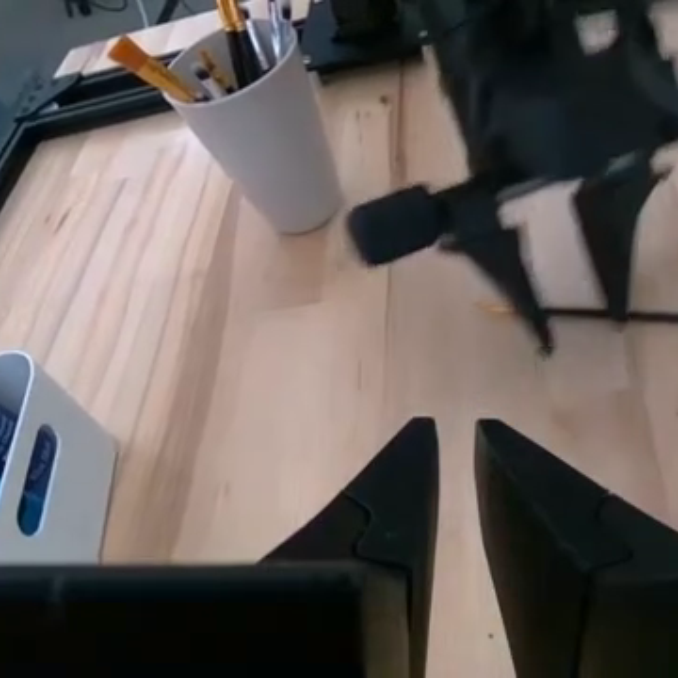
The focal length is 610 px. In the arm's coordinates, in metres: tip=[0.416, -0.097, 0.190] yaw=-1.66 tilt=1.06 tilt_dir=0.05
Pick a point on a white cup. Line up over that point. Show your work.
White cup: at (257, 129)
Where the gripper would land: (536, 675)
Error right in the picture ≈ -0.119 m
Error up in the picture ≈ 0.278 m
Picture right, in the arm's axes = (cos(yaw), sin(yaw)) = (cos(-1.66), sin(-1.66)) = (-0.089, -0.996)
Picture up, in the arm's axes = (-sin(yaw), cos(yaw)) = (0.996, -0.089)
Move = error right × picture right + error up × picture up = -0.119 × (-0.089, -0.996) + 0.278 × (0.996, -0.089) = (0.287, 0.094) m
Goal = tip + move = (0.416, -0.097) + (0.287, 0.094) = (0.703, -0.003) m
Distance to move = √(0.287² + 0.094²) = 0.302 m
Already lined up (within 0.02 m)? 0.302 ≥ 0.02, so no
